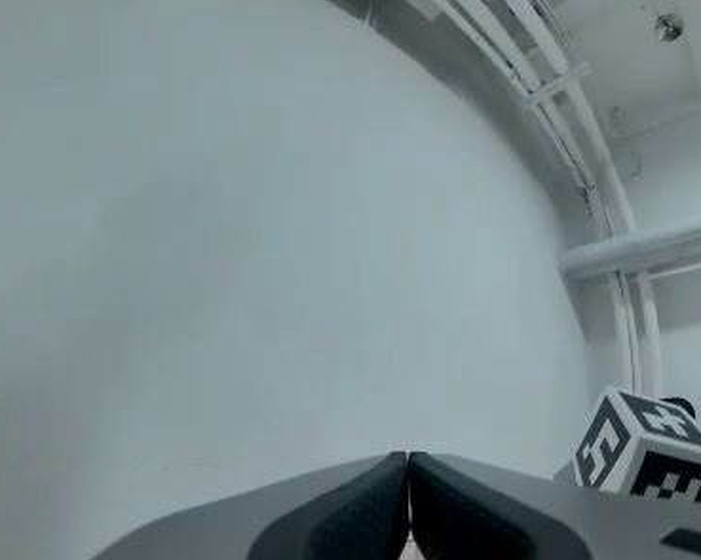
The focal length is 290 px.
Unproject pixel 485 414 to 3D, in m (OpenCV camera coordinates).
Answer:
(0.406, 0.414, 0.752)

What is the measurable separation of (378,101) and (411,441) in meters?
1.02

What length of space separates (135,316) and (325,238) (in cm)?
38.5

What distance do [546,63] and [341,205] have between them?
1.47 meters

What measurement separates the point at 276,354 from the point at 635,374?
1906 millimetres

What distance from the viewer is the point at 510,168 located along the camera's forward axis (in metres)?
1.40

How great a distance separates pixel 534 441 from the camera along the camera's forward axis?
0.87 m

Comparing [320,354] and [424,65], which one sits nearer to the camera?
[320,354]

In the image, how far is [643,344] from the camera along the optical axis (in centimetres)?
113.6

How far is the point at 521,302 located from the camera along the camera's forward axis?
3.461ft

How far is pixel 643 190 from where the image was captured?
4.426 feet

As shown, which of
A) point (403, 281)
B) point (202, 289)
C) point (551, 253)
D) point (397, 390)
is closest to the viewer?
point (202, 289)

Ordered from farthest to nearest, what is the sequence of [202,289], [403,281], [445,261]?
1. [445,261]
2. [403,281]
3. [202,289]

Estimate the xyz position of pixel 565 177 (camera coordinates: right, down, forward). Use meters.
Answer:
(1.657, -0.872, 1.849)

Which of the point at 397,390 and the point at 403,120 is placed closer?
the point at 397,390

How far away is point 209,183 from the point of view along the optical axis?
52.3 cm

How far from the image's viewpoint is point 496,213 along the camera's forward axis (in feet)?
3.72

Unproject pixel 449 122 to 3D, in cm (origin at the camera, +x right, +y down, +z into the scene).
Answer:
(40.3, -69.6, 113.0)

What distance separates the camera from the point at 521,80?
116.7cm

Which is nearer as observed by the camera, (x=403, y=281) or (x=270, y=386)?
(x=270, y=386)

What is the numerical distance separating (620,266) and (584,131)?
96.9 centimetres

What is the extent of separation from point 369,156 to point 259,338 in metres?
0.57

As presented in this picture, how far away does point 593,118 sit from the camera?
1220 millimetres
